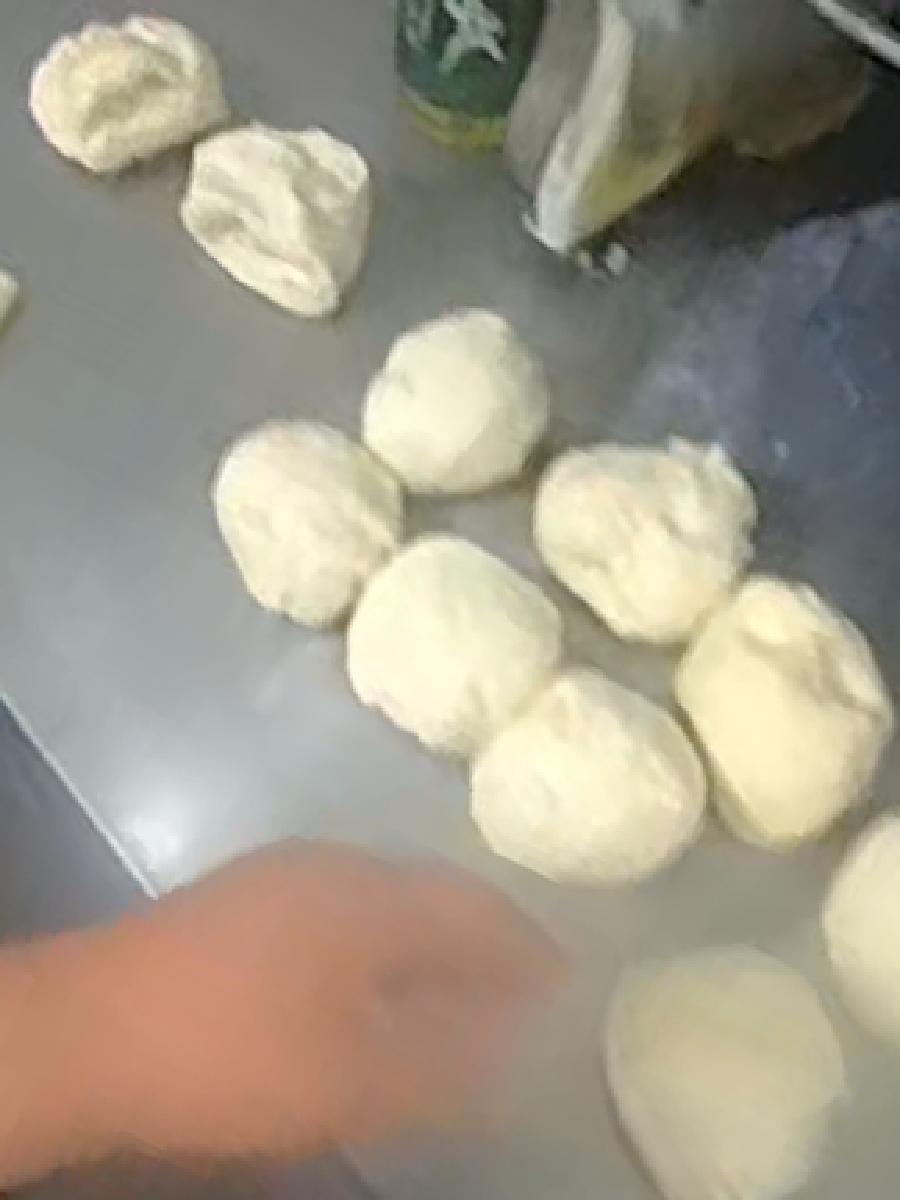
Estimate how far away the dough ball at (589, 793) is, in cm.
57.7
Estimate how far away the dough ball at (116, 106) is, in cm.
75.8
